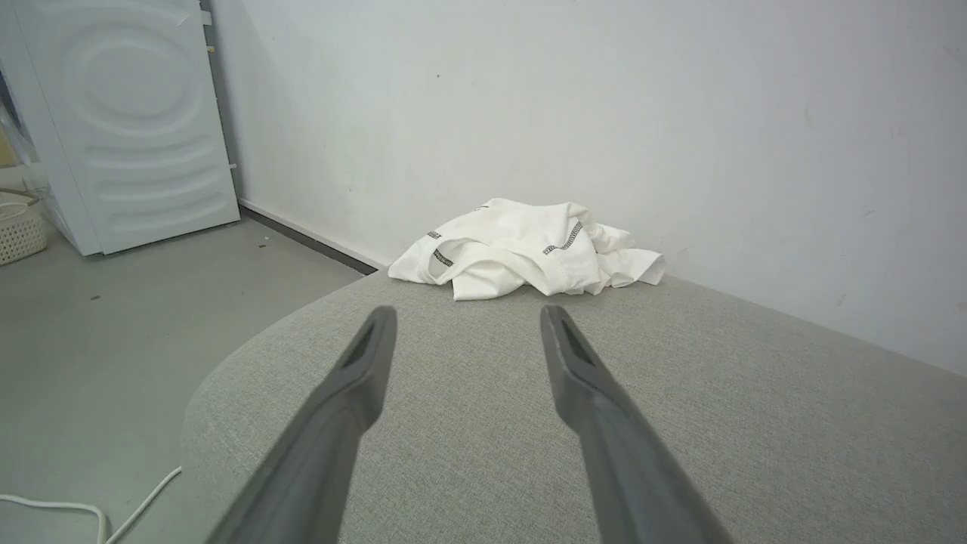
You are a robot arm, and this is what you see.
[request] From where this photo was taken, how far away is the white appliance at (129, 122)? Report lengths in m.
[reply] 1.040m
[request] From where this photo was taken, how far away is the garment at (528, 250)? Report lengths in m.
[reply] 0.394m
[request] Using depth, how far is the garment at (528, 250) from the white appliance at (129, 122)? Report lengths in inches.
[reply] 52.2in
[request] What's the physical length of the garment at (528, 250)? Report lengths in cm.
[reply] 29.3cm
